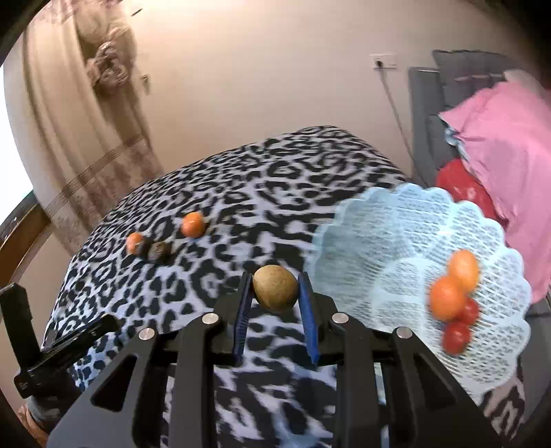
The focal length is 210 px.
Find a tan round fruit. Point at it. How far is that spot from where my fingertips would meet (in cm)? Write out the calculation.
Where the fingertips would meet: at (274, 284), depth ~ 12.9 cm
Tan round fruit: at (276, 286), depth ~ 11.2 cm
Forward = object depth - fingertip depth = 11.2 - 12.9 = -1.7 cm
Right of the fingertips ~ 0.1 cm
Down from the fingertips ~ -0.4 cm
Straight-line distance = sqrt(forward**2 + right**2 + down**2) = sqrt((-1.7)**2 + 0.1**2 + (-0.4)**2) = 1.7 cm
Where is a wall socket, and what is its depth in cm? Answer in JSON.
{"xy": [387, 64], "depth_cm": 83.2}
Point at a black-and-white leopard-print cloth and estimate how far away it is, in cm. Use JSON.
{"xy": [264, 196], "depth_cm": 34.2}
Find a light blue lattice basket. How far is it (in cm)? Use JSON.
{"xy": [387, 243], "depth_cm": 20.2}
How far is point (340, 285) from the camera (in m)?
0.169
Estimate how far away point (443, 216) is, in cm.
17.9
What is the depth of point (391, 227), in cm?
20.3
